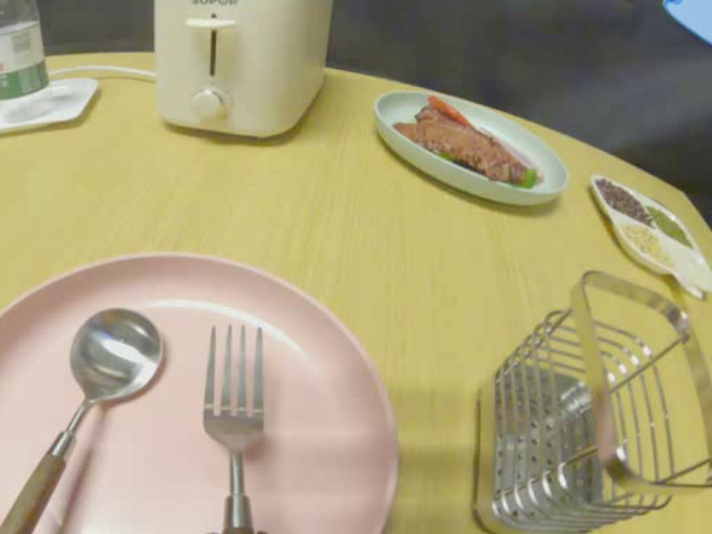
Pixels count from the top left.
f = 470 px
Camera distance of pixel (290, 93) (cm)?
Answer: approx. 38.0 cm
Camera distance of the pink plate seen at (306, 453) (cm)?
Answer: approx. 19.4 cm
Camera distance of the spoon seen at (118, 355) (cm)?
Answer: approx. 20.0 cm
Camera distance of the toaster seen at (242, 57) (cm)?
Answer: approx. 33.7 cm
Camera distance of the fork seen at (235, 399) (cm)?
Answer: approx. 19.3 cm
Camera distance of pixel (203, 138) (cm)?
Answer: approx. 40.2 cm
